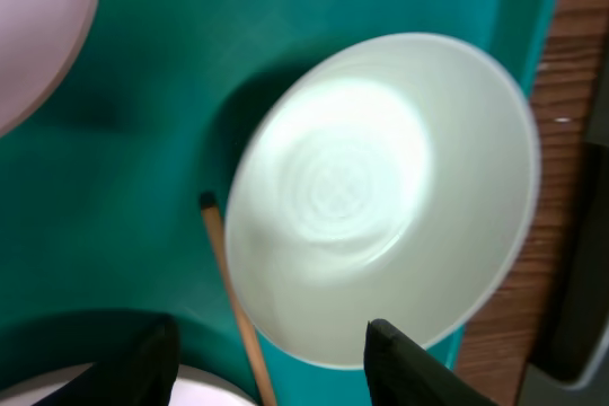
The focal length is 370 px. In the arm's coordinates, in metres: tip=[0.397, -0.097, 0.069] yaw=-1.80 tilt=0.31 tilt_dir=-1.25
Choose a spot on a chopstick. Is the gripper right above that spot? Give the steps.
Chopstick: pixel (209, 206)
Where the gripper would land: (251, 287)
Gap right in the picture ≈ -0.009 m
Gap up in the picture ≈ 0.014 m
Picture right, in the arm's axes = (cos(yaw), sin(yaw)) = (cos(-1.80), sin(-1.80)) = (-0.227, -0.974)
Picture up, in the arm's axes = (-sin(yaw), cos(yaw)) = (0.974, -0.227)
Move = gap right · picture right + gap up · picture up = -0.009 · (-0.227, -0.974) + 0.014 · (0.974, -0.227) = (0.016, 0.006) m
New position = tip + move = (0.397, -0.097) + (0.016, 0.006) = (0.413, -0.091) m
Distance to move = √(0.016² + 0.006²) = 0.017 m
Lined up (within 0.02 m)? 0.017 < 0.02, so yes
